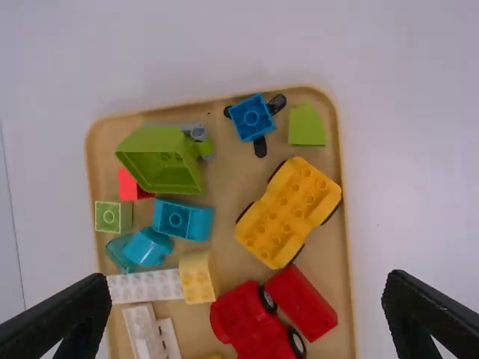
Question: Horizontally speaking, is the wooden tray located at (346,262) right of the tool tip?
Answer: yes

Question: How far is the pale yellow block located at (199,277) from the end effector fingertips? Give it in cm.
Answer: The gap is 20.1 cm.

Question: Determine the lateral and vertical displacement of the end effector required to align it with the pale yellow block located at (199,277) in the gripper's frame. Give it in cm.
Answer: Go 4.6 cm left and 13.5 cm down.

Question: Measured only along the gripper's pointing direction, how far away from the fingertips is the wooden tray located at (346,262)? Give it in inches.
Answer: Something like 5.5 in.

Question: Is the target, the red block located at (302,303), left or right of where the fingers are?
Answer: Right, as far as I can tell.

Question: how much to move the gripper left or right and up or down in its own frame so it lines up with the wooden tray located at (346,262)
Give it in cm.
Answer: Shift 9.2 cm right and 11.1 cm down.

